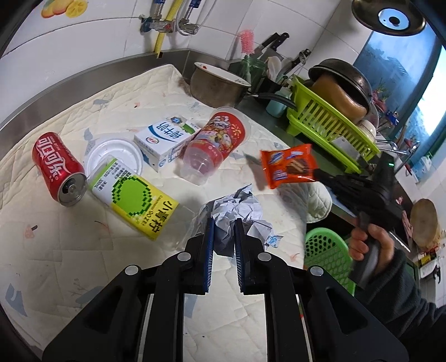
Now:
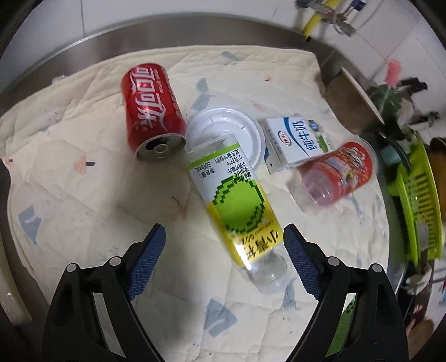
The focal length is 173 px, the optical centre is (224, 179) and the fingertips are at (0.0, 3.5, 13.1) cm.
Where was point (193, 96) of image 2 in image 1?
[83, 146]
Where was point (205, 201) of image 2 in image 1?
[109, 205]
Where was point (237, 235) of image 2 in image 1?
[139, 216]
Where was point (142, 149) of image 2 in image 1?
[61, 194]
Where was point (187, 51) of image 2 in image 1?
[68, 112]
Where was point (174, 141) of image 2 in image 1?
[79, 179]
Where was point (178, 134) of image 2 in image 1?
[78, 172]
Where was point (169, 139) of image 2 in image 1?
[74, 179]
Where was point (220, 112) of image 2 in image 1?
[103, 146]
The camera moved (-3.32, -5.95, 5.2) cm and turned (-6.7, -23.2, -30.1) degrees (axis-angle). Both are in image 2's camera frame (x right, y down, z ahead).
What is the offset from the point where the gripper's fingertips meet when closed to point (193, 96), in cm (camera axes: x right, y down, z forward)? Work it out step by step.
Same point in image 1: (83, 146)
Lens distortion: too large to triangulate
Estimated depth ≈ 23.7 cm
Right of the camera ≈ -4.8 cm
Down from the camera ≈ -12.7 cm
Offset = (right, down, depth) - fingertips = (-4.8, -12.7, 23.7) - (0.0, 3.5, 13.1) = (-4.8, -16.2, 10.6) cm
Between the fingers? no
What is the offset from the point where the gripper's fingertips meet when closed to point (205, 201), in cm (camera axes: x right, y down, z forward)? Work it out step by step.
Same point in image 1: (109, 205)
Lens distortion: too large to triangulate
Estimated depth ≈ 14.1 cm
Right of the camera = (x - centre x) · depth / focal length = (205 - 224) · 14.1 / 173 = -1.5 cm
Down from the camera = (y - centre y) · depth / focal length = (201 - 179) · 14.1 / 173 = 1.8 cm
Offset = (right, down, depth) - fingertips = (-1.5, 1.8, 14.1) - (0.0, 3.5, 13.1) = (-1.5, -1.7, 1.0) cm
Between the fingers? maybe
